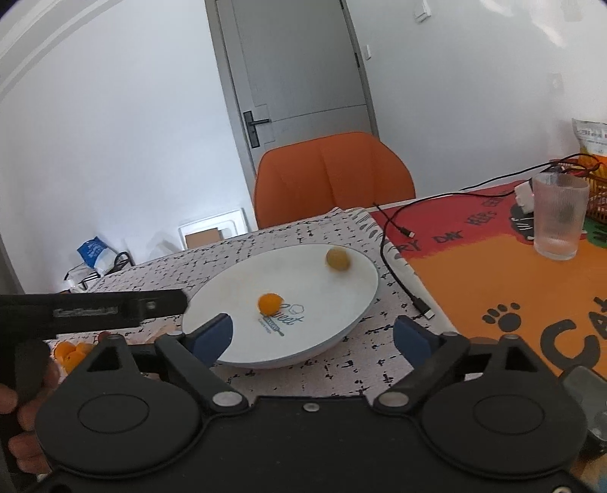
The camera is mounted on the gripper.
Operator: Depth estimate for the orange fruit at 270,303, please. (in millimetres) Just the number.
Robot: 301
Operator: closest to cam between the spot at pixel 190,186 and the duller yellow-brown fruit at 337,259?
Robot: duller yellow-brown fruit at 337,259
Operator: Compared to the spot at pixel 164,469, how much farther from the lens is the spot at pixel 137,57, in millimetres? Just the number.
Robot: 1252
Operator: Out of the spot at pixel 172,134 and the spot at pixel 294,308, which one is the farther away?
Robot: spot at pixel 172,134
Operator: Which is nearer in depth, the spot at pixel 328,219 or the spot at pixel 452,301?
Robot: spot at pixel 452,301
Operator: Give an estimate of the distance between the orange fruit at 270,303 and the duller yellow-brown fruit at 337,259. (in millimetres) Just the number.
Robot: 90
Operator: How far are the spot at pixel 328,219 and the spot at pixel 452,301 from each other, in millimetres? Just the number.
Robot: 329
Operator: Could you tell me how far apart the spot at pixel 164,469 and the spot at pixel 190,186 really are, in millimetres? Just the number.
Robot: 1890
